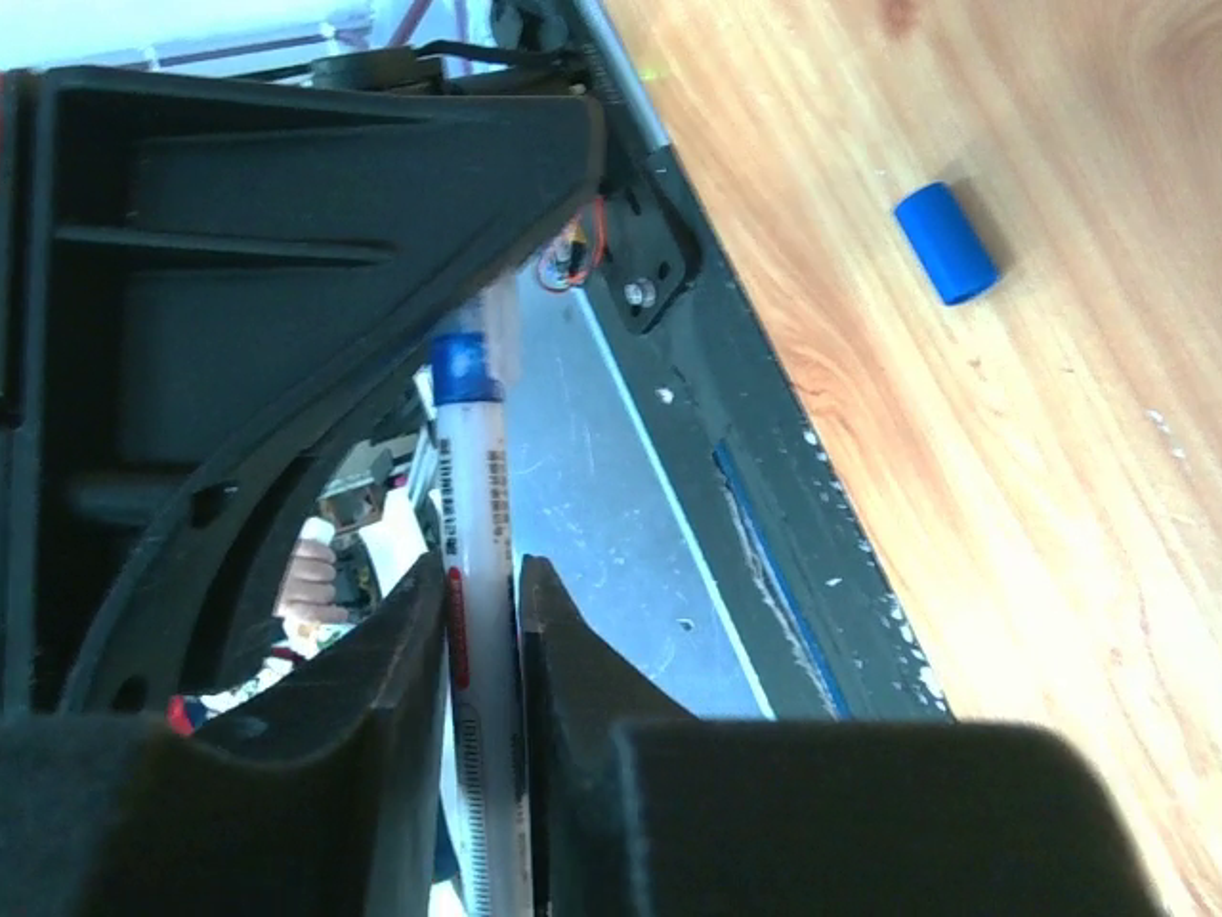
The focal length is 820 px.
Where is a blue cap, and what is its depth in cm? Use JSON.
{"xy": [948, 243], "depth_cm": 21.6}
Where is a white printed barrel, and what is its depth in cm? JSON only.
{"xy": [476, 501], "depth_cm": 12.9}
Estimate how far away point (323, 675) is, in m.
0.086
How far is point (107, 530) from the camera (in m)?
0.124
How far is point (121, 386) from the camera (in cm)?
12.8
